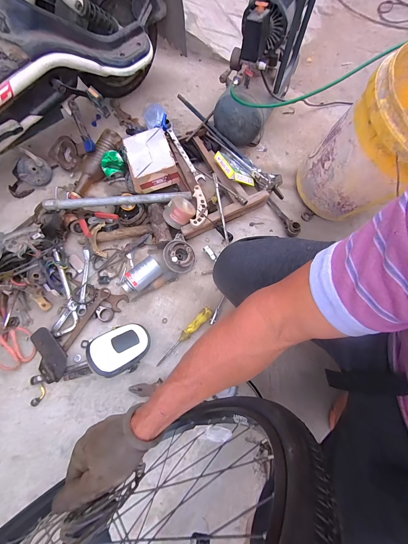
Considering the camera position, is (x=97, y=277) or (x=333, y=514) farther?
(x=97, y=277)

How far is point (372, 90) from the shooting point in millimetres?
489

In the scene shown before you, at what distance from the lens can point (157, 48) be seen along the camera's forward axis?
106.5 centimetres

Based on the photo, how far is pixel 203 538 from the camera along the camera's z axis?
268mm

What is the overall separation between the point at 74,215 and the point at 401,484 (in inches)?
35.83

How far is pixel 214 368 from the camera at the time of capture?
30.8 cm

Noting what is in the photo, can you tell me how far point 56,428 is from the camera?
0.593 metres

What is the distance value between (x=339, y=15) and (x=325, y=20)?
0.089 meters

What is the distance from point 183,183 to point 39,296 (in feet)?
1.767

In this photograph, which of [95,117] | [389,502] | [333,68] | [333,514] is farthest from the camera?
[333,68]

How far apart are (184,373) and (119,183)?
2.382 feet

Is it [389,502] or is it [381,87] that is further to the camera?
[381,87]

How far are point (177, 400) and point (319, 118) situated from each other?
1.129 m

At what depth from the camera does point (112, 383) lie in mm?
626

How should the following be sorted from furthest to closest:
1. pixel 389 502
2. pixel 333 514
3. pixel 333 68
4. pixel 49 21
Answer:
1. pixel 333 68
2. pixel 49 21
3. pixel 389 502
4. pixel 333 514

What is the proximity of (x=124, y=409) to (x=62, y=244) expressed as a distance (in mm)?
503

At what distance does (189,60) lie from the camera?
1.019 metres

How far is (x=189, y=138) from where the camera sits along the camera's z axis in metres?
0.831

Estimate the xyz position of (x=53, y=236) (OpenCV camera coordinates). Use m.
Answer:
(-0.462, -0.112, 0.721)

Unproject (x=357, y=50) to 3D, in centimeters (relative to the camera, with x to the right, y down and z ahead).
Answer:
(73.5, -106.0, 109.5)

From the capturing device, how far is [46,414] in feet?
1.970

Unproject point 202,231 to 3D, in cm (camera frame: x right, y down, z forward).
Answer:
(-0.5, -13.3, 76.0)

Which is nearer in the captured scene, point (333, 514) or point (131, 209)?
point (333, 514)
